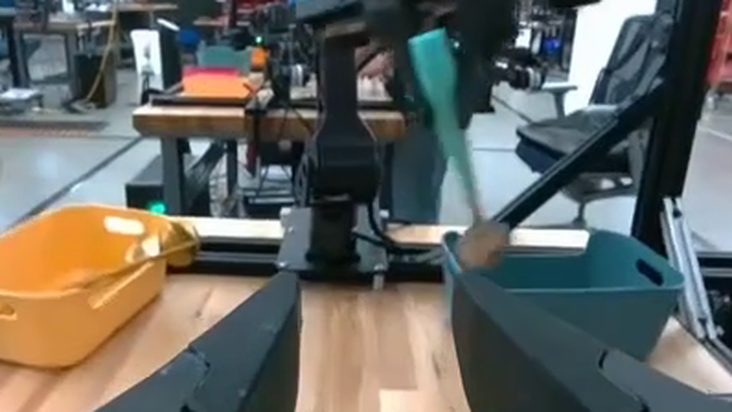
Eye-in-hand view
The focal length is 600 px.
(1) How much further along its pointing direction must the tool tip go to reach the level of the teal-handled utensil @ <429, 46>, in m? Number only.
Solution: 0.259
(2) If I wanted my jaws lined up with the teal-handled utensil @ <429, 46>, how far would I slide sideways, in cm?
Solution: 4.7 right
